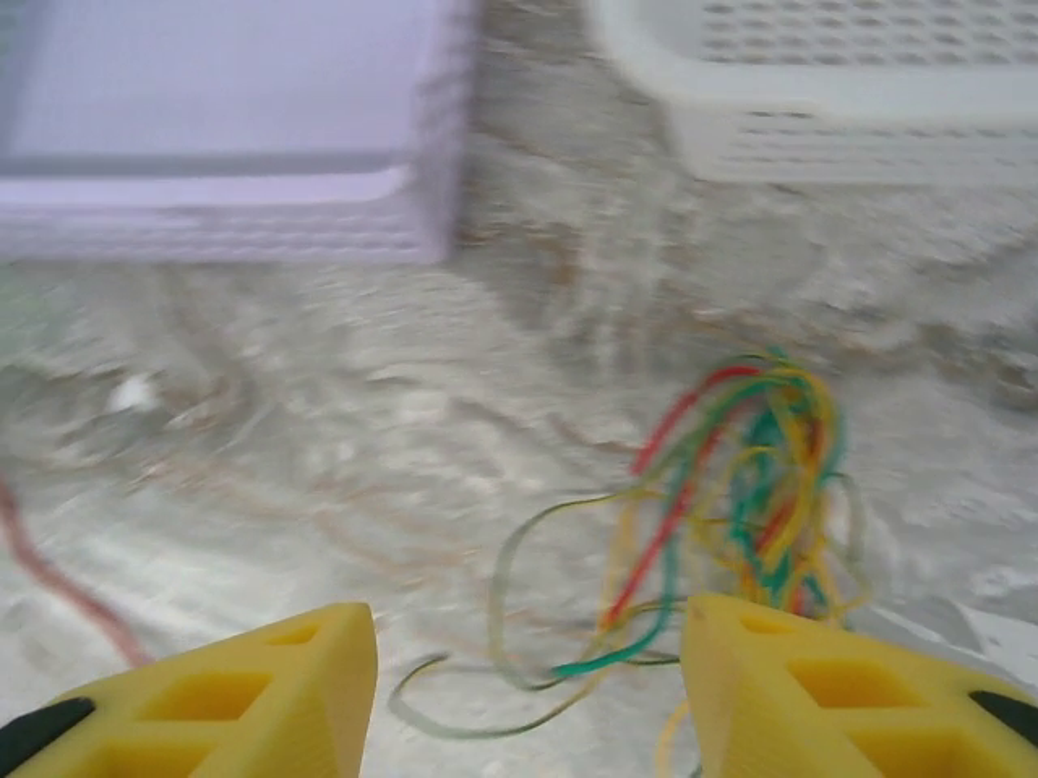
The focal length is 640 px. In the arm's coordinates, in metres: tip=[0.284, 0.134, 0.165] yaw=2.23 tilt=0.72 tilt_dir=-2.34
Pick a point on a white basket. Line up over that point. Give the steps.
White basket: pixel (776, 89)
Where the gripper would land: (580, 590)
Gap right in the picture ≈ 0.062 m
Gap up in the picture ≈ 0.128 m
Picture right, in the arm's axes = (cos(yaw), sin(yaw)) = (cos(2.23), sin(2.23)) = (-0.612, 0.790)
Picture up, in the arm's axes = (-sin(yaw), cos(yaw)) = (-0.790, -0.612)
Move = gap right × picture right + gap up × picture up = 0.062 × (-0.612, 0.790) + 0.128 × (-0.790, -0.612) = (-0.139, -0.029) m
Target = tip + move = (0.284, 0.134) + (-0.139, -0.029) = (0.145, 0.105) m
Distance to move = √((-0.139)² + (-0.029)²) = 0.142 m
Lined up already (within 0.02 m)? 0.142 ≥ 0.02, so no
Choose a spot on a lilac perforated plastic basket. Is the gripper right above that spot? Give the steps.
Lilac perforated plastic basket: pixel (188, 130)
Where the gripper would land: (580, 590)
Gap right in the picture ≈ -0.181 m
Gap up in the picture ≈ 0.220 m
Picture right, in the arm's axes = (cos(yaw), sin(yaw)) = (cos(2.23), sin(2.23)) = (-0.612, 0.790)
Picture up, in the arm's axes = (-sin(yaw), cos(yaw)) = (-0.790, -0.612)
Move = gap right × picture right + gap up × picture up = -0.181 × (-0.612, 0.790) + 0.220 × (-0.790, -0.612) = (-0.063, -0.278) m
Target = tip + move = (0.284, 0.134) + (-0.063, -0.278) = (0.221, -0.144) m
Distance to move = √((-0.063)² + (-0.278)²) = 0.285 m
Lined up (within 0.02 m)? 0.285 ≥ 0.02, so no
